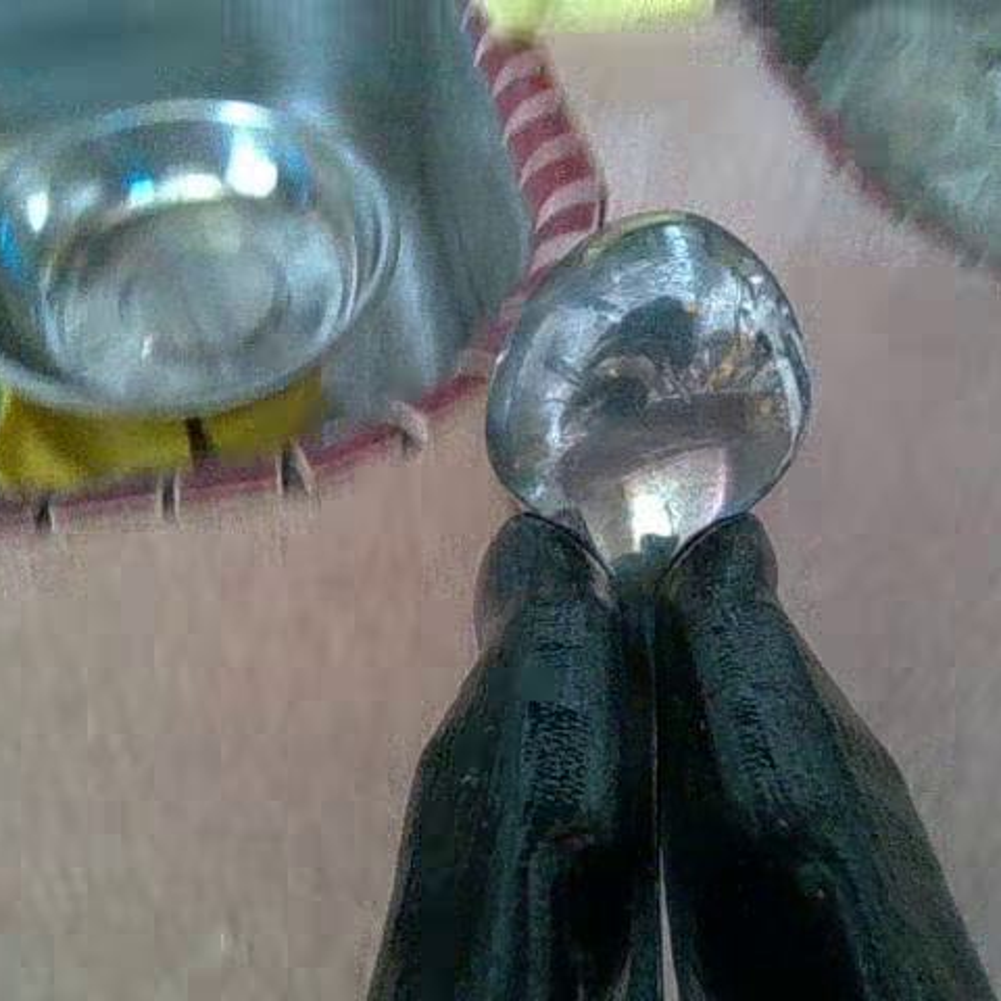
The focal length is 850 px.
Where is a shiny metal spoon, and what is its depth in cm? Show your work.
Location: (651, 388)
Endpoints: (557, 519), (755, 255)
Span in the image = √((755 - 557)² + (519 - 255)²) = 330 px
Real span ≈ 4.2 cm
Depth = focal length × real span / span in the image = 850 × 4.2 / 330 = 10.8 cm
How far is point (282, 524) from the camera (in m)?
0.142
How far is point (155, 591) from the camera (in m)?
0.133
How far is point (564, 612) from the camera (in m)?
0.074
